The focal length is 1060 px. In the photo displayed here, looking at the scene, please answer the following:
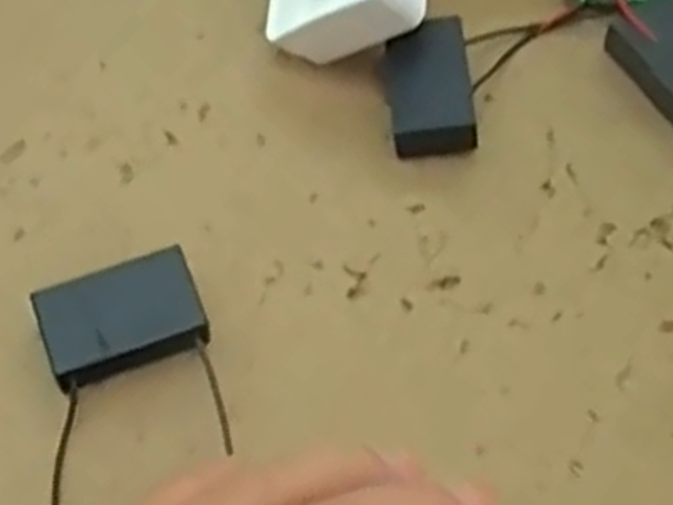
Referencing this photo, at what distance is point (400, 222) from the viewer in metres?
0.356

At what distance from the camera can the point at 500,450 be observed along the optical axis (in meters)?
0.322

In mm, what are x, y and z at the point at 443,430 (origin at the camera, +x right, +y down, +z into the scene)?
(32, 53, 323)

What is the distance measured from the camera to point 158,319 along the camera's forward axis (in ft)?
1.037

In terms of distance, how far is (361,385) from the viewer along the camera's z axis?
12.96 inches

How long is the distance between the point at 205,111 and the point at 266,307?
0.080 metres

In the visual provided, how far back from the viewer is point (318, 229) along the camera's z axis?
353mm

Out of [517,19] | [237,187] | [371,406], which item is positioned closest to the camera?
[371,406]

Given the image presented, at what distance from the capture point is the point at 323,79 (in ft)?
1.249

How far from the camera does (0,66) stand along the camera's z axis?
37.8cm

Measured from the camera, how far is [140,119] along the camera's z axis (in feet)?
1.215

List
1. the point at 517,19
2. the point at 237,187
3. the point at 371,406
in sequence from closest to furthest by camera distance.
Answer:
the point at 371,406 → the point at 237,187 → the point at 517,19

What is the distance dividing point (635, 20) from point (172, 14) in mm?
171

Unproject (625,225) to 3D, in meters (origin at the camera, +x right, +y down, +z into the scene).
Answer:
(0.098, -0.009, 0.362)

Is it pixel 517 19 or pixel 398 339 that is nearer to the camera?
pixel 398 339

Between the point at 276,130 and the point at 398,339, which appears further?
the point at 276,130

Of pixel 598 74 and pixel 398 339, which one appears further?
pixel 598 74

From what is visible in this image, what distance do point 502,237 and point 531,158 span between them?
3.4 cm

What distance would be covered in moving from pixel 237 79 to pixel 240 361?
108mm

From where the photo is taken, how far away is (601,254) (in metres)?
0.356

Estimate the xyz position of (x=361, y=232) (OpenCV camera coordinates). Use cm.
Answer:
(0.8, -0.7, 35.4)

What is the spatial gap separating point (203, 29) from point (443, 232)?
120 mm

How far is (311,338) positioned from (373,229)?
0.145ft
